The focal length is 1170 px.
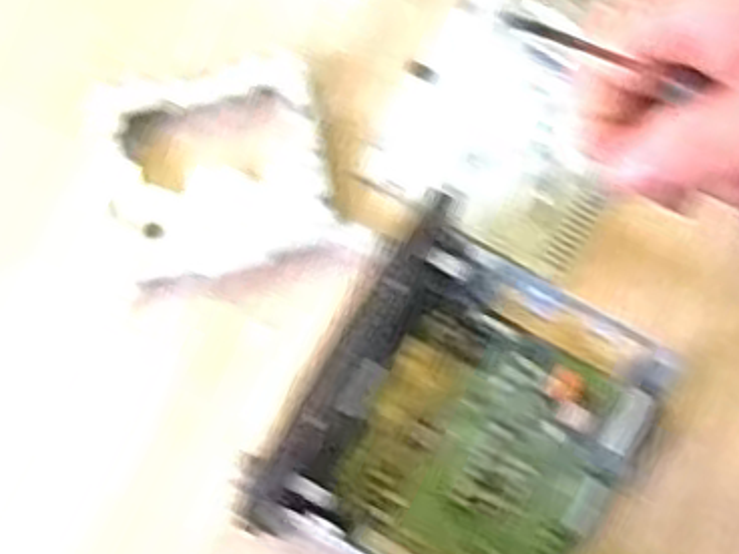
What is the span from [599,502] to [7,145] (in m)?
0.485

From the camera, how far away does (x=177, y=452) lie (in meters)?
0.737

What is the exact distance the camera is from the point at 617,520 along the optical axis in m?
0.697

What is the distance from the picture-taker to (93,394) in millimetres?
772

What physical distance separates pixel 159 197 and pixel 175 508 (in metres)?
0.200

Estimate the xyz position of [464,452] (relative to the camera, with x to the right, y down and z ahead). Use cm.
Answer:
(5.7, 10.5, 69.9)

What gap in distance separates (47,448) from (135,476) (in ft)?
0.232

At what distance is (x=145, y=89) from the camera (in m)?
0.775

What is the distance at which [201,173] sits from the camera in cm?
77.4

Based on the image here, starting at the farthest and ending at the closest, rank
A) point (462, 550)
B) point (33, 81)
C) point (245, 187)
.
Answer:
point (33, 81)
point (245, 187)
point (462, 550)

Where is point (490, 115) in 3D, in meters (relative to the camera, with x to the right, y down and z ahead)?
(0.083, -0.110, 0.807)

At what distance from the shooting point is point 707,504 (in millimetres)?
704

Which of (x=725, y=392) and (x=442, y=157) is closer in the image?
(x=725, y=392)

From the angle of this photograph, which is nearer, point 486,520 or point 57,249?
point 486,520

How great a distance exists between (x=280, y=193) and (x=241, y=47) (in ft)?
0.481

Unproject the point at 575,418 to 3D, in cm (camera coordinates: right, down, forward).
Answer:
(12.0, 8.3, 68.3)

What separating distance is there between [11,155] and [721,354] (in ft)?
1.669

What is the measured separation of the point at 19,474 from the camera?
2.507 feet

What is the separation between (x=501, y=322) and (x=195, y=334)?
0.664ft

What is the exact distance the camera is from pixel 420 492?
69.6cm

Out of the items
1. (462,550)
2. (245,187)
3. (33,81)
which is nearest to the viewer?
(462,550)

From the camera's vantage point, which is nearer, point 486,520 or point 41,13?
point 486,520

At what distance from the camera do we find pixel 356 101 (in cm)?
80.0
